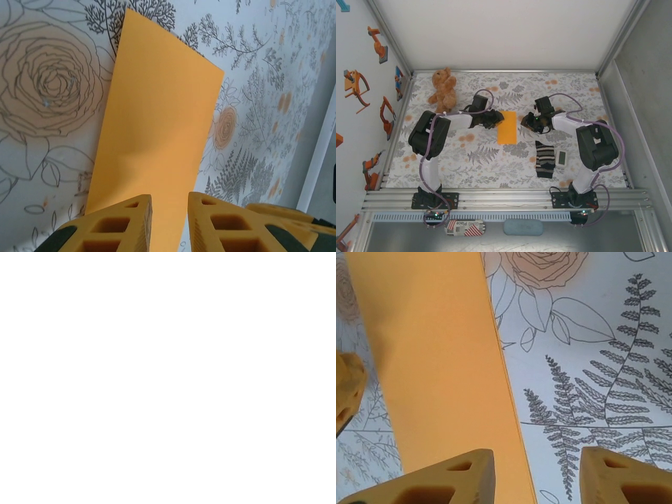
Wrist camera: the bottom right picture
Distance from the fingertips to the sheet at <424, 326>: 102 mm.
